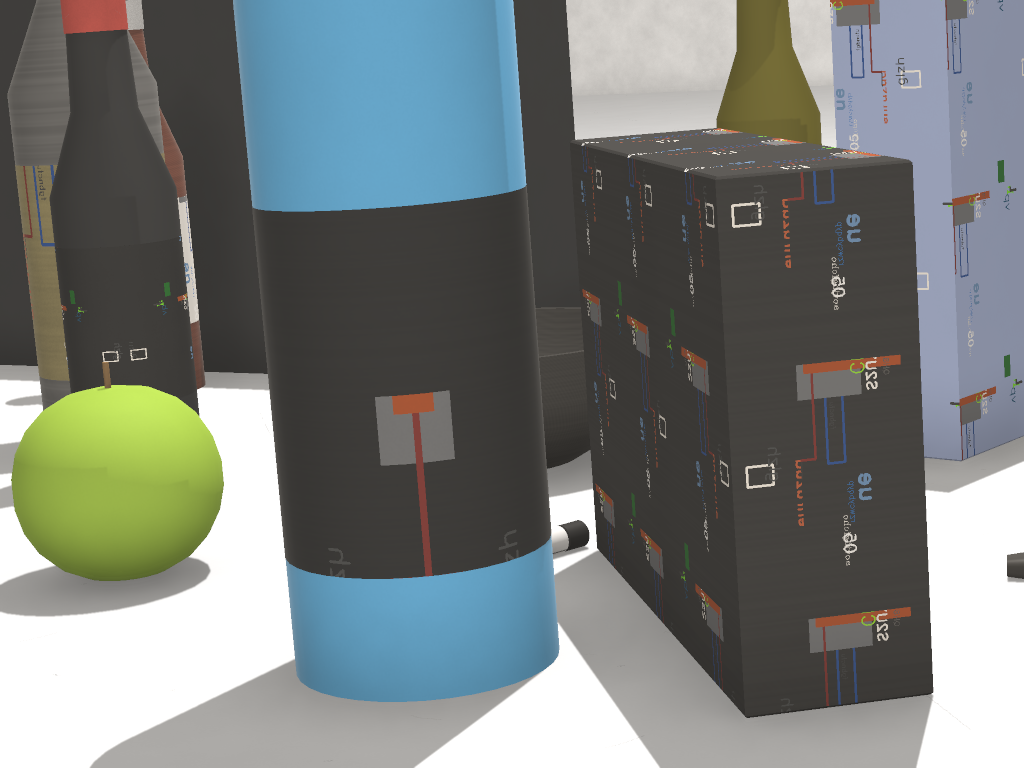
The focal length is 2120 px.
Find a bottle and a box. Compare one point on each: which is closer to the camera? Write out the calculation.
Bottle: at (117, 222), depth ≈ 98.4 cm
Box: at (760, 407), depth ≈ 61.0 cm
Comparison: 61.0 < 98.4
Closer to the camera: box
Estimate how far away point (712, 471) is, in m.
0.633
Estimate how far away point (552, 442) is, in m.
0.952
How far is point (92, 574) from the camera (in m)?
0.817
